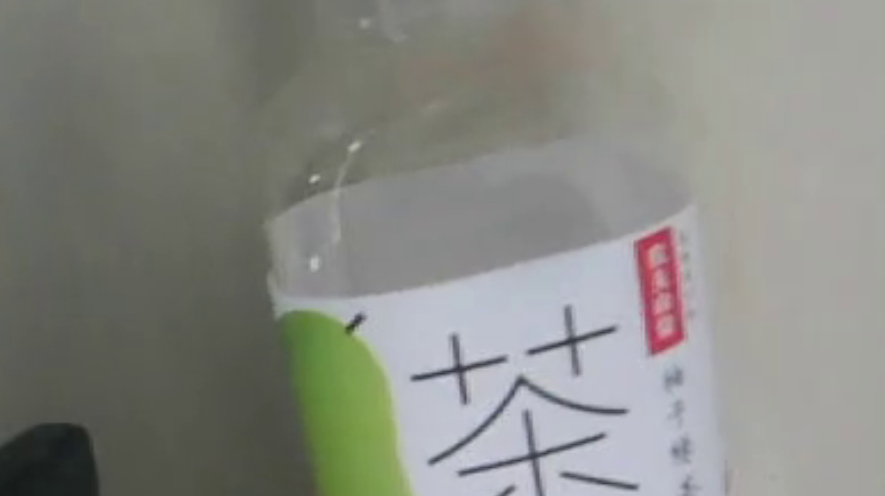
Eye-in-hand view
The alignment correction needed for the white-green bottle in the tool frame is 0.001 m left and 0.010 m up.
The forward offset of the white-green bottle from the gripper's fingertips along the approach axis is 0.027 m.
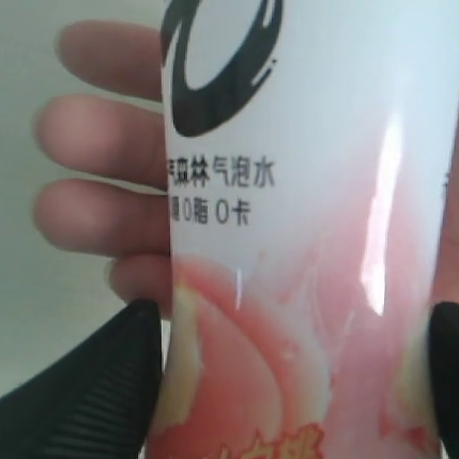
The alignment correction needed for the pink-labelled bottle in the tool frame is 0.003 m right and 0.060 m up.
